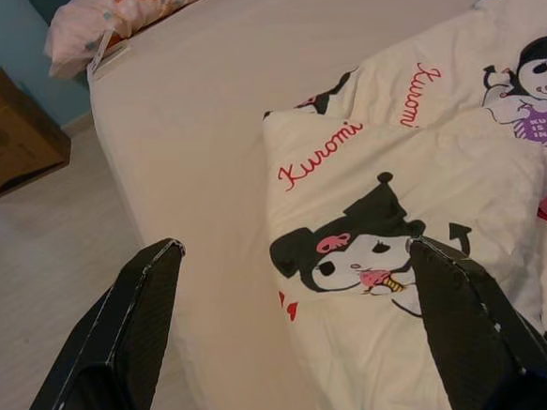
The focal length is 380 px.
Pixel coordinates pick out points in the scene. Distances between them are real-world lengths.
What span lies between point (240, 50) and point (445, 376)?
0.987 meters

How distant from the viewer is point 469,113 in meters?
0.621

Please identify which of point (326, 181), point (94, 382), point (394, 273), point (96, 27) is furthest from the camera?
point (96, 27)

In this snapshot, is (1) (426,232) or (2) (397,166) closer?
(1) (426,232)

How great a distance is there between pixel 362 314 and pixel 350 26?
0.749m

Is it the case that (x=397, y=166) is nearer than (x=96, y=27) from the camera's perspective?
Yes

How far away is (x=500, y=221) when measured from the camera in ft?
1.380

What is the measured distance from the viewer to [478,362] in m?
0.075

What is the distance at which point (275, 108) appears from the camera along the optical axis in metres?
0.767

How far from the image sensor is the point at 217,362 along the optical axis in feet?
1.748

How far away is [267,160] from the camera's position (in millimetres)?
627

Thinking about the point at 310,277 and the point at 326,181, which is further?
the point at 326,181

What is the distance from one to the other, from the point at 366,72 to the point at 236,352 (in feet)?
1.786

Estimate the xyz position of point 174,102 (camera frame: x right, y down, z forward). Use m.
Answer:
(-0.234, -0.242, 0.900)

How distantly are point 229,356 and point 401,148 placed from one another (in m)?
0.394

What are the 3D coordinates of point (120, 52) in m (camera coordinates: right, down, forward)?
(-0.490, -0.492, 1.220)

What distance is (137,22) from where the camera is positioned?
131.9 cm

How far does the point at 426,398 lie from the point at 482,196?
26.1cm

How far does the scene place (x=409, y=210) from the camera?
47.5 cm

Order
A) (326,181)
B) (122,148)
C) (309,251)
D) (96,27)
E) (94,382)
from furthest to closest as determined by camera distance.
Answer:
1. (96,27)
2. (122,148)
3. (326,181)
4. (309,251)
5. (94,382)

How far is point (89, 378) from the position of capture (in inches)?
2.56

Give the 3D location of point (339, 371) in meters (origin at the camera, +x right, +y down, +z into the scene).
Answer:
(0.064, 0.160, 0.359)

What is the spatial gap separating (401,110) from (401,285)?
388mm
